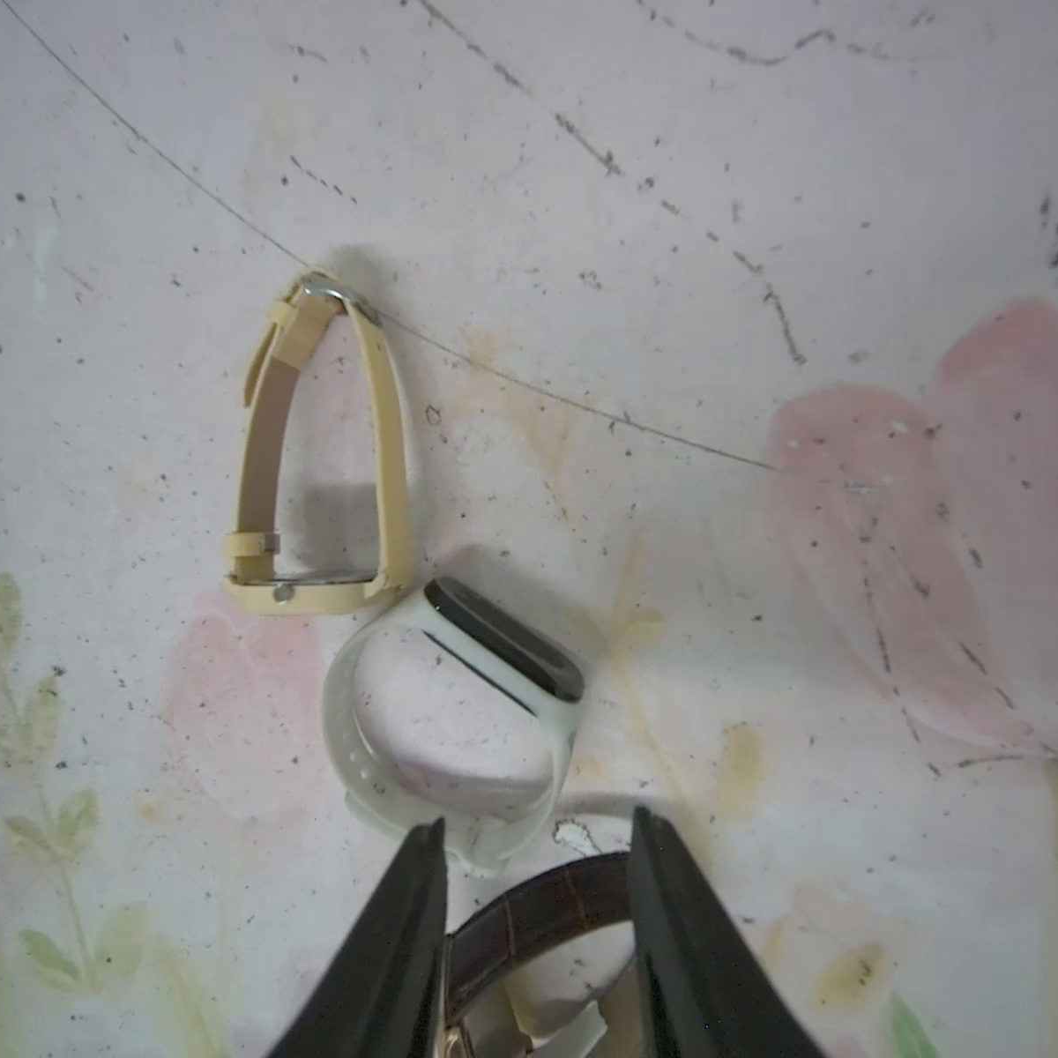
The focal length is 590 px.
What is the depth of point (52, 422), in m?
0.176
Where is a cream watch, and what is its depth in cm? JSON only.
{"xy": [302, 314], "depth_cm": 14.5}
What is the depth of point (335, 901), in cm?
17.6
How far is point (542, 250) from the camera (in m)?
0.147
